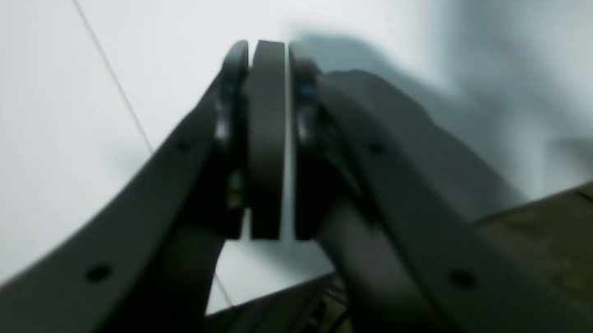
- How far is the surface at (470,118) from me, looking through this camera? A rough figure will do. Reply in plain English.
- Roughly 128mm.
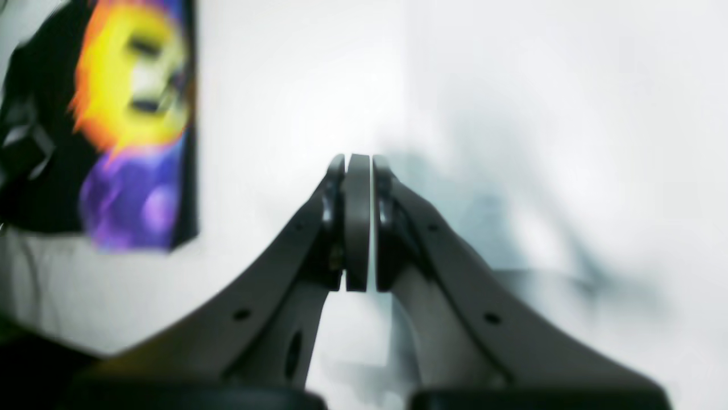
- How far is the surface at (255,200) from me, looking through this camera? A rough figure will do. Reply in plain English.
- Roughly 204mm.
